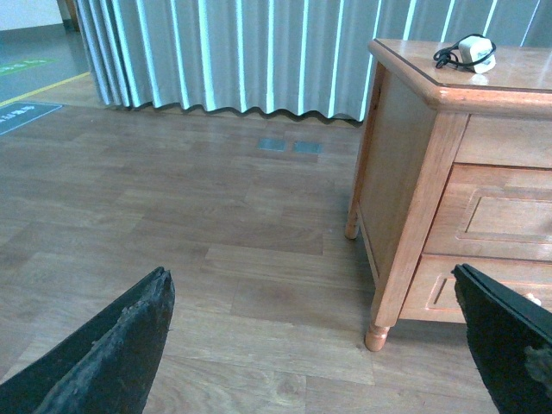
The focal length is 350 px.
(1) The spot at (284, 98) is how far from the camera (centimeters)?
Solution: About 184.2 cm.
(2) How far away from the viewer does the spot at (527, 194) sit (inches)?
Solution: About 17.8 in.
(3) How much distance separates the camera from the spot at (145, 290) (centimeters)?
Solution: About 8.4 cm.
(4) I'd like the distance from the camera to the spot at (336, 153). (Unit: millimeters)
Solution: About 1532 mm.
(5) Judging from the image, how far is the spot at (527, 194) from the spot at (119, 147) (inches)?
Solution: About 58.3 in.
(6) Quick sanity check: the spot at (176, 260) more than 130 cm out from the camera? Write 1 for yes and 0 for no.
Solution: 0
